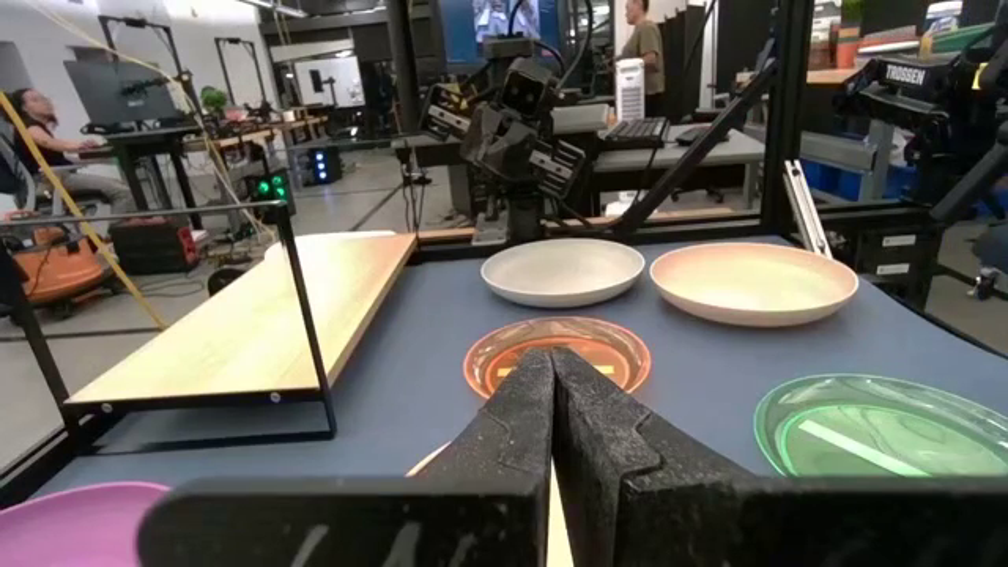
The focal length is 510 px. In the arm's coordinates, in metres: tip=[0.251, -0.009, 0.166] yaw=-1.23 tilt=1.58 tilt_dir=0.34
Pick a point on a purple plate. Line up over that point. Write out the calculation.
Purple plate: at (71, 528)
Spot straight below the gripper: below the picture
Gap right in the picture ≈ -0.292 m
Gap up in the picture ≈ 0.140 m
Picture right, in the arm's axes = (cos(yaw), sin(yaw)) = (cos(-1.23), sin(-1.23)) = (0.334, -0.942)
Picture up, in the arm's axes = (-sin(yaw), cos(yaw)) = (0.942, 0.334)
Move = gap right × picture right + gap up × picture up = -0.292 × (0.334, -0.942) + 0.140 × (0.942, 0.334) = (0.034, 0.322) m
Goal = tip + move = (0.251, -0.009) + (0.034, 0.322) = (0.285, 0.313) m
Length of the move = √(0.034² + 0.322²) = 0.324 m
Lined up to begin with (within 0.02 m)? 0.324 ≥ 0.02, so no
